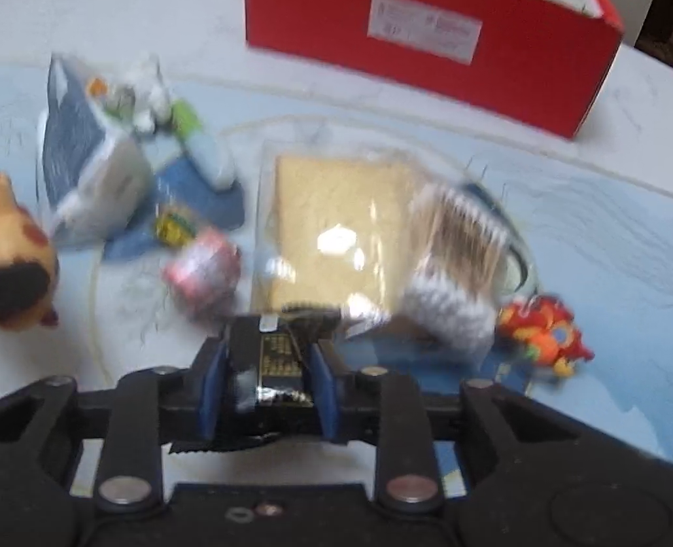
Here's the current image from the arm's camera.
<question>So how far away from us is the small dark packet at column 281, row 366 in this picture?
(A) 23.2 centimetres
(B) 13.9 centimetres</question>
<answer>B</answer>
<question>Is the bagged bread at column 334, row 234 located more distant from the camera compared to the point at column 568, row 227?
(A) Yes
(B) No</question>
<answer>B</answer>
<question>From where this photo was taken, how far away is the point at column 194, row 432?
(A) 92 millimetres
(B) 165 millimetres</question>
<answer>A</answer>
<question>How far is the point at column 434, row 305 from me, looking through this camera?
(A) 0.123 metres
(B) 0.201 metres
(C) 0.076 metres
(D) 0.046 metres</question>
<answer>B</answer>
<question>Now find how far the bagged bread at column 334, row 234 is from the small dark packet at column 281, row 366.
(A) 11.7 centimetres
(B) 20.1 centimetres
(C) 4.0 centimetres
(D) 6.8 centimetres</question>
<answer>A</answer>
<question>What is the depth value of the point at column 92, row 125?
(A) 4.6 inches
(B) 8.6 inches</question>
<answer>B</answer>
